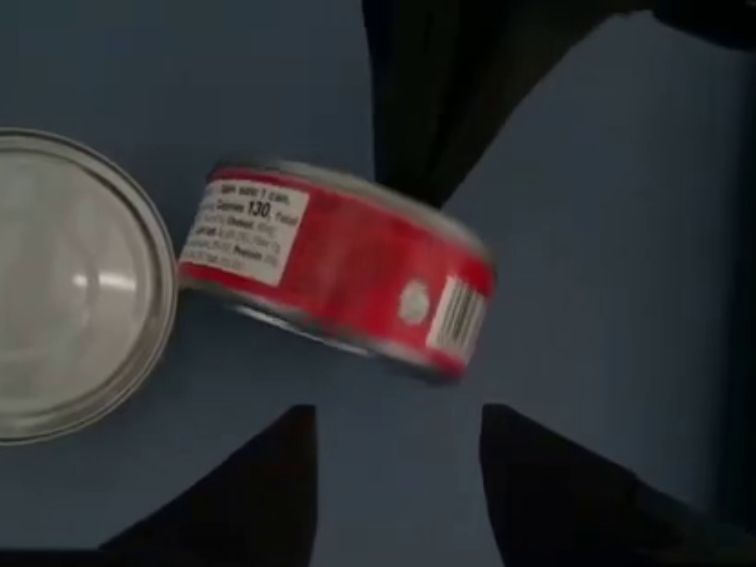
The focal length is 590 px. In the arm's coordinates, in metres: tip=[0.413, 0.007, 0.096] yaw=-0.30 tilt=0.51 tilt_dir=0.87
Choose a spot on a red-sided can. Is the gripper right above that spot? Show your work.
Red-sided can: at (344, 262)
Spot straight below the gripper: (311, 411)
Error right in the image ≈ -0.010 m (measured in the arm's xy plane; from this camera angle, the point appears right of the landing spot)
Error up in the image ≈ 0.032 m
Image right, in the arm's axes = (cos(yaw), sin(yaw)) = (cos(-0.30), sin(-0.30)) = (0.955, -0.296)
Image up, in the arm's axes = (-sin(yaw), cos(yaw)) = (0.296, 0.955)
Move = error right * image right + error up * image up = -0.010 * (0.955, -0.296) + 0.032 * (0.296, 0.955) = (0.000, 0.034) m
New position = tip + move = (0.413, 0.007) + (0.000, 0.034) = (0.413, 0.041) m
Length of the move = sqrt(0.000^2 + 0.034^2) = 0.034 m
Lined up (within 0.02 m)? 0.034 >= 0.02, so no
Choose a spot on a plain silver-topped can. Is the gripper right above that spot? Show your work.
Plain silver-topped can: at (4, 268)
Spot straight below the gripper: (311, 411)
Error right in the image ≈ -0.090 m
Error up in the image ≈ 0.040 m
Image right, in the arm's axes = (cos(yaw), sin(yaw)) = (cos(-0.30), sin(-0.30)) = (0.955, -0.296)
Image up, in the arm's axes = (-sin(yaw), cos(yaw)) = (0.296, 0.955)
Move = error right * image right + error up * image up = -0.090 * (0.955, -0.296) + 0.040 * (0.296, 0.955) = (-0.074, 0.065) m
New position = tip + move = (0.413, 0.007) + (-0.074, 0.065) = (0.339, 0.072) m
Length of the move = sqrt((-0.074)^2 + 0.065^2) = 0.098 m
Lined up (within 0.02 m)? 0.098 >= 0.02, so no
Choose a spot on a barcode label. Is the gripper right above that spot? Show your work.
Barcode label: at (457, 322)
Spot straight below the gripper: (311, 411)
Error right in the image ≈ 0.014 m
Error up in the image ≈ 0.021 m
Image right, in the arm's axes = (cos(yaw), sin(yaw)) = (cos(-0.30), sin(-0.30)) = (0.955, -0.296)
Image up, in the arm's axes = (-sin(yaw), cos(yaw)) = (0.296, 0.955)
Move = error right * image right + error up * image up = 0.014 * (0.955, -0.296) + 0.021 * (0.296, 0.955) = (0.020, 0.016) m
New position = tip + move = (0.413, 0.007) + (0.020, 0.016) = (0.433, 0.023) m
Length of the move = sqrt(0.020^2 + 0.016^2) = 0.026 m
Lined up (within 0.02 m)? 0.026 >= 0.02, so no
